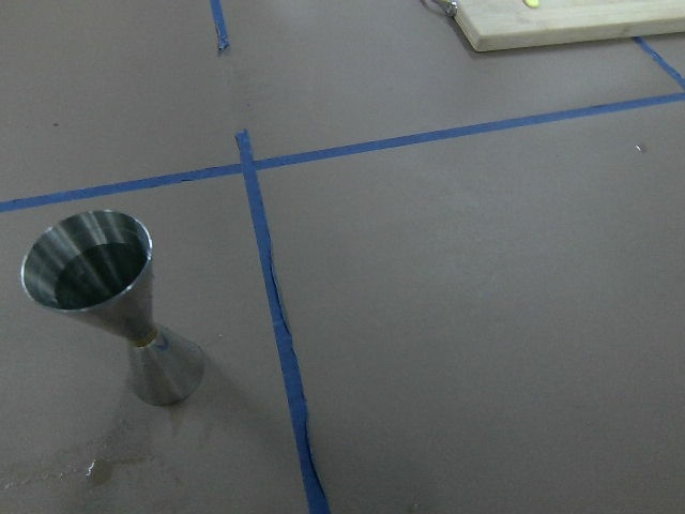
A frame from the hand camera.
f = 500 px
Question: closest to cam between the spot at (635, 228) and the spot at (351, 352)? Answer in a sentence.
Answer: That's the spot at (351, 352).

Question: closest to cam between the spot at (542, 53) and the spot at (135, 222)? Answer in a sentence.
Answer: That's the spot at (135, 222).

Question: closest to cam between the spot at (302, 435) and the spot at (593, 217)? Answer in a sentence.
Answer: That's the spot at (302, 435).

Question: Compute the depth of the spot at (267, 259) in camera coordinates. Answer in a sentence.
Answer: I'd say 33.5 cm.

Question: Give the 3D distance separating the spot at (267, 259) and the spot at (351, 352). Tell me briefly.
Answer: About 8.7 cm, straight-line.

